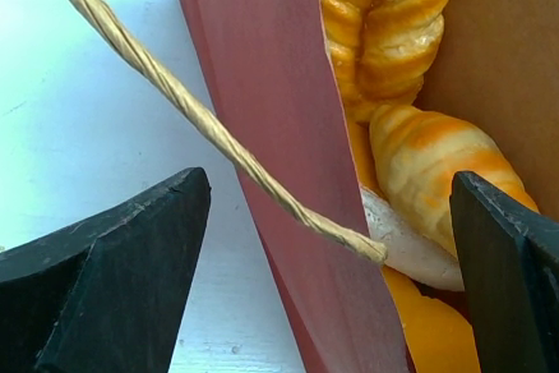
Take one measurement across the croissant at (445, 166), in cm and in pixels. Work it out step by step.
Physical size ≈ 6.9 cm
Edge pixels: (388, 201), (490, 139)
Size in the image = √((490 - 388)² + (201 - 139)²) = 119 px
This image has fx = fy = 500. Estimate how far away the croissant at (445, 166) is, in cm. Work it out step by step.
Distance = focal length × physical size / size in the image = 500 × 6.9 / 119 = 29.0 cm
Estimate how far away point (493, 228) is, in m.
0.105
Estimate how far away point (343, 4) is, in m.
0.309
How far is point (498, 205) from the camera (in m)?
0.110
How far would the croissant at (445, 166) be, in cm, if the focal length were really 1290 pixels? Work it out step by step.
Distance = focal length × physical size / size in the image = 1290 × 6.9 / 119 = 74.8 cm
